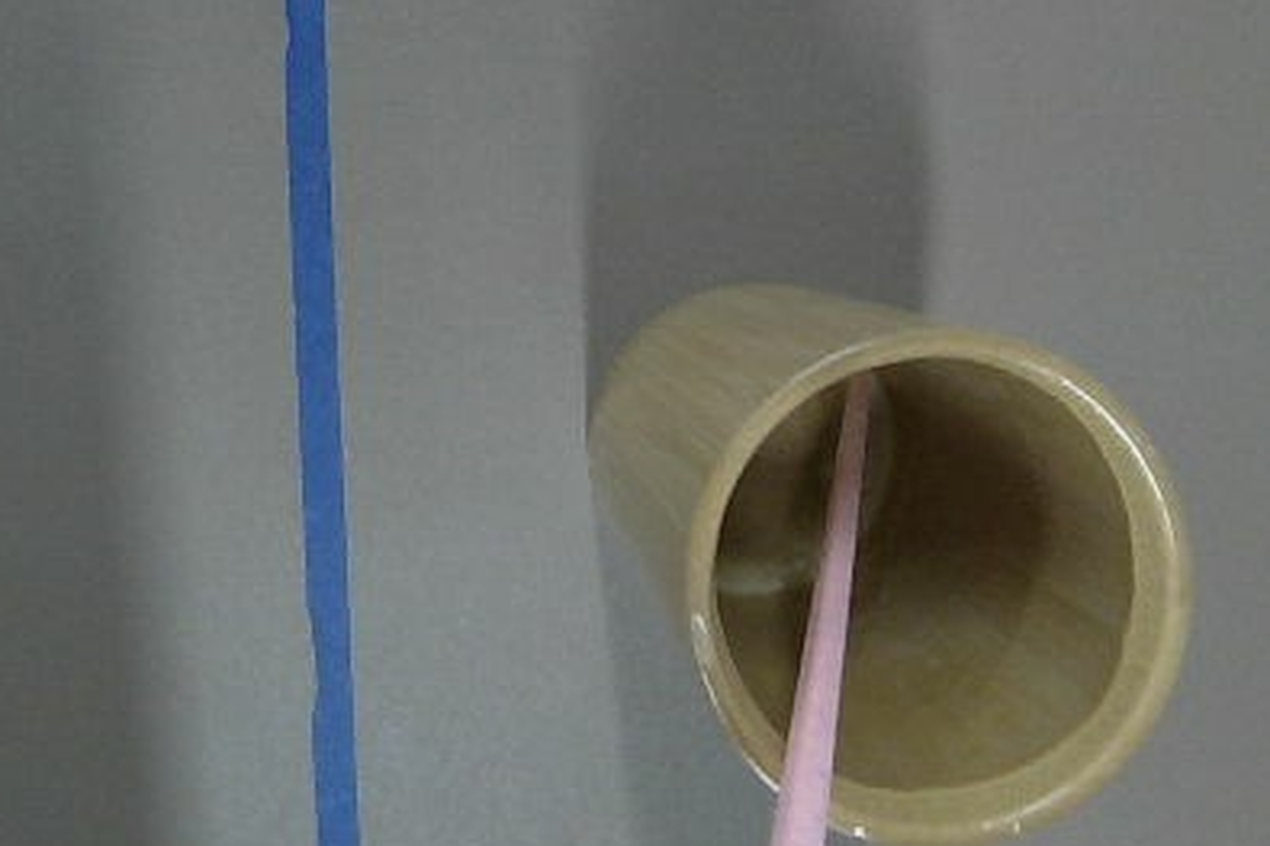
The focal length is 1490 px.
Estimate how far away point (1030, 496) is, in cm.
27.9
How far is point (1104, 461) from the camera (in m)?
0.238
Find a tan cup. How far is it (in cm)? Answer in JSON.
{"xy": [1024, 583], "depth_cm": 27.7}
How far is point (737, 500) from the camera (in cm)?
35.1
